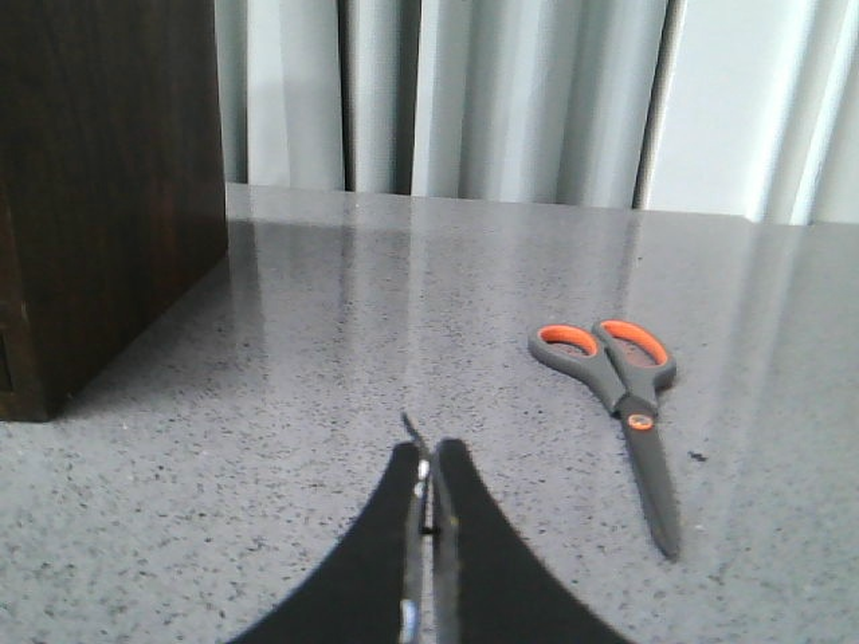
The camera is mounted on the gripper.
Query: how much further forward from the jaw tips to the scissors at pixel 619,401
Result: 18.5 cm.
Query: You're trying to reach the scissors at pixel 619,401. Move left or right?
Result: Right.
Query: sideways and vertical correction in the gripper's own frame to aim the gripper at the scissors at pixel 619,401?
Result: 9.3 cm to the right and 8.5 cm down.
